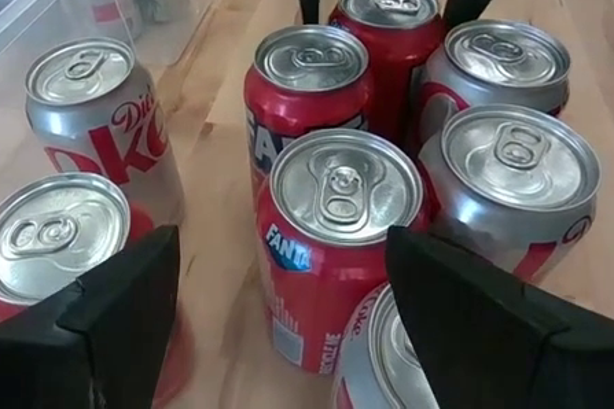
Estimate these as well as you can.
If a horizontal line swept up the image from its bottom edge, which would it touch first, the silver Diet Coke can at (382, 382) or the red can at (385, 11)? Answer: the silver Diet Coke can
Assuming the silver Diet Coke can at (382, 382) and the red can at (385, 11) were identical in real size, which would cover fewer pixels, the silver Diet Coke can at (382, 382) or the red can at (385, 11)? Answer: the red can
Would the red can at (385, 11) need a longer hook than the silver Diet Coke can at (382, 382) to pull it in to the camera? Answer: yes
